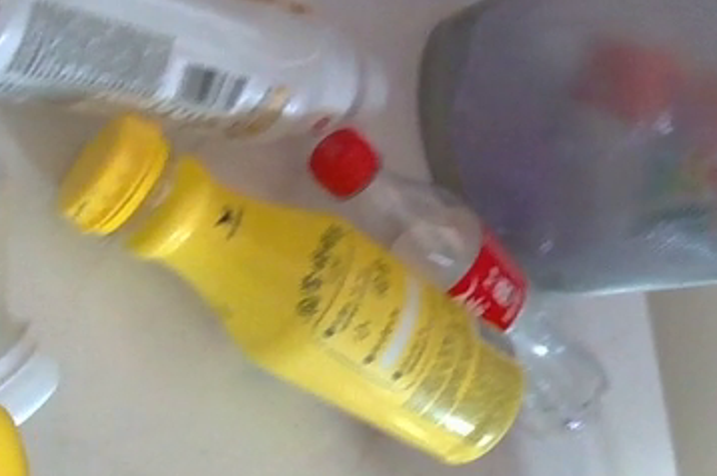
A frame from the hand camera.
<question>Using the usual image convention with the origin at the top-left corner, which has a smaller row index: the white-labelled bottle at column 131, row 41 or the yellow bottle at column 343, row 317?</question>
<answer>The white-labelled bottle.</answer>
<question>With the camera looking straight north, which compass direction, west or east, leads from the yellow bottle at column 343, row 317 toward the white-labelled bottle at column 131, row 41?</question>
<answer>West.</answer>
